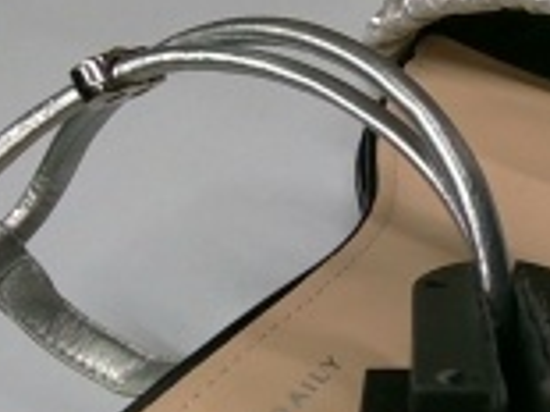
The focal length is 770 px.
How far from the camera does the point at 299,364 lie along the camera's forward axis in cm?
12.2

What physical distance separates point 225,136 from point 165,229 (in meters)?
0.036

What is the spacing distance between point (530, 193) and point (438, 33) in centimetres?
5.7

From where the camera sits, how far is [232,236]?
0.711 ft

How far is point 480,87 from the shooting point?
0.194 metres

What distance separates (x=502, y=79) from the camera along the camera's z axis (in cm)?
19.3

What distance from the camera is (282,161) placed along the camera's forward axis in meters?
0.229

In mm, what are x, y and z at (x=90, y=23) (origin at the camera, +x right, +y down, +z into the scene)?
(-63, -65, 297)

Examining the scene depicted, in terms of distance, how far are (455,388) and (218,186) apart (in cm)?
16.2

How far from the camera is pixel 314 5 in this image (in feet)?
0.884

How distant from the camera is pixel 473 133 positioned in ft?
0.613

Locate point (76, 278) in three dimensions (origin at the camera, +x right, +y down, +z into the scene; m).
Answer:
(-0.053, 0.020, 0.223)

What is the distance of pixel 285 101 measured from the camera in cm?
24.4

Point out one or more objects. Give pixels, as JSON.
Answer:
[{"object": "sandal", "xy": [502, 197]}]
